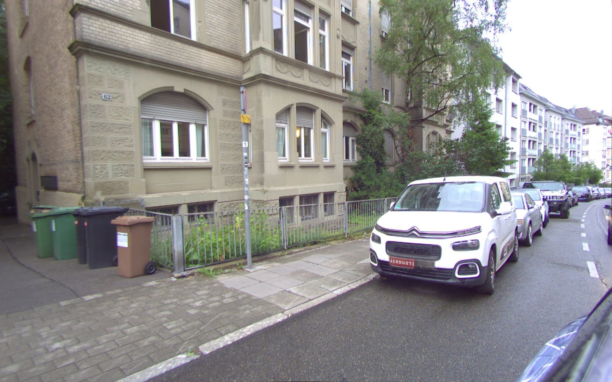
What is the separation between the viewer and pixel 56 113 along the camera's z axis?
352 inches

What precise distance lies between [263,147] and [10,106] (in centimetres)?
1504

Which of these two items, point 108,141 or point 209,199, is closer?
point 108,141

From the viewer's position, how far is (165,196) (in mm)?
8331

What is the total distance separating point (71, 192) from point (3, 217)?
14.7 m

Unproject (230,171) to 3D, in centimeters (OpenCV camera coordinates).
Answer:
(-224, -49, 994)

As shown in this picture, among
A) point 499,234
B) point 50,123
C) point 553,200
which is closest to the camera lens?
point 499,234

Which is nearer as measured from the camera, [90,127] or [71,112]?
[90,127]

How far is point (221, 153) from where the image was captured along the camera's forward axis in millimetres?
9635

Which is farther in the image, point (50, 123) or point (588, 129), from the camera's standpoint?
point (588, 129)

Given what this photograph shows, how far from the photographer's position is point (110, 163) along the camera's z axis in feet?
24.2

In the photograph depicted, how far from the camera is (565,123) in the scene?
64962mm

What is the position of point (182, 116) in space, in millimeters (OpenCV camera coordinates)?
(-3361, -1936, 8936)

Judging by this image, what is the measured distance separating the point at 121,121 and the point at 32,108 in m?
8.17

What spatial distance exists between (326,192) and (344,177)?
1.28 meters

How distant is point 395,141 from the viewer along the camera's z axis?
15658 mm

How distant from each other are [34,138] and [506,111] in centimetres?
4273

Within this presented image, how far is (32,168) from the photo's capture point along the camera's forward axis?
1189cm

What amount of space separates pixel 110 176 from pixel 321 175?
6.73 metres

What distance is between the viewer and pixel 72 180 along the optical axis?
325 inches

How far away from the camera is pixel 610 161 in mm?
78838

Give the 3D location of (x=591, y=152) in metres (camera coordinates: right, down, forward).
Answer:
(71.53, -8.30, 78.05)

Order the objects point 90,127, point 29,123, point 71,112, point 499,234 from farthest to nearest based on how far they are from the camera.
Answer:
point 29,123 > point 71,112 > point 90,127 > point 499,234
